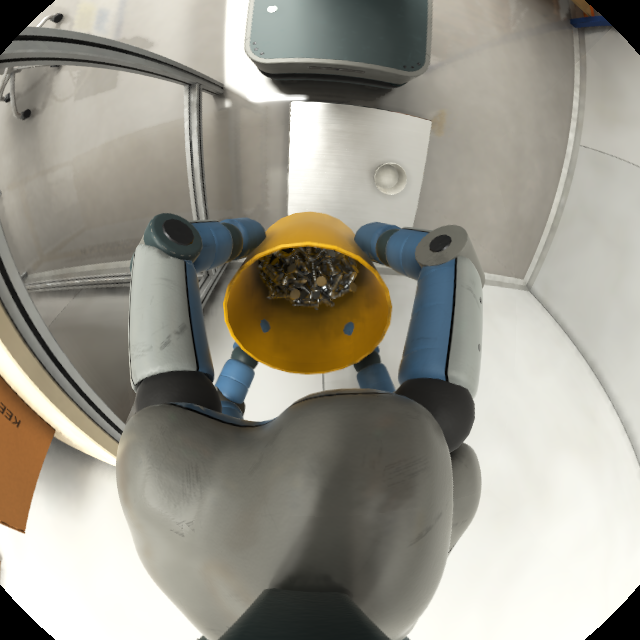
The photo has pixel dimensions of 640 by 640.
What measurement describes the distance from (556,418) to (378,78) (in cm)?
107.7

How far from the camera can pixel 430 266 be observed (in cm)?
7.4

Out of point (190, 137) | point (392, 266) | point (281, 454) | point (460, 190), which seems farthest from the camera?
point (460, 190)

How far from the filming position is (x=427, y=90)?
54.0 centimetres

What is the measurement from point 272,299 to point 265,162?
77.0 cm

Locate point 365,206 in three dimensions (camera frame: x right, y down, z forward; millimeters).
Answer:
(153, -381, 772)

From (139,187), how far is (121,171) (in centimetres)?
12.5

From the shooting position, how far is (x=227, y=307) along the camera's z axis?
0.124m

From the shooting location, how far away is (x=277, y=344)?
0.549ft

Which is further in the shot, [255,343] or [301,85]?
[301,85]

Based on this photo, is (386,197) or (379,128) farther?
(386,197)

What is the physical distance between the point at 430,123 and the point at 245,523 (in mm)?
924

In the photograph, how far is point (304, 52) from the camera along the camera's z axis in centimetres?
34.0

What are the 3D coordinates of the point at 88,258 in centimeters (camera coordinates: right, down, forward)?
(-122.4, -32.5, 89.2)

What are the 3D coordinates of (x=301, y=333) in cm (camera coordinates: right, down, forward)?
(-1.3, 1.0, 18.2)

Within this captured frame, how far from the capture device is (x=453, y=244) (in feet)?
0.232

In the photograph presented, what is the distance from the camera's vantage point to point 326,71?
41.9cm

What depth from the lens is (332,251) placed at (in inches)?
6.64

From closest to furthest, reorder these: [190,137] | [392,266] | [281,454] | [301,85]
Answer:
[281,454] < [392,266] < [190,137] < [301,85]

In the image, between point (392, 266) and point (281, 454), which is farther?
point (392, 266)

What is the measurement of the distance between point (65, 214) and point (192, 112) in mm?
997

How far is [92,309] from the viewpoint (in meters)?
0.707

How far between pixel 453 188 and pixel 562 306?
77.9 centimetres
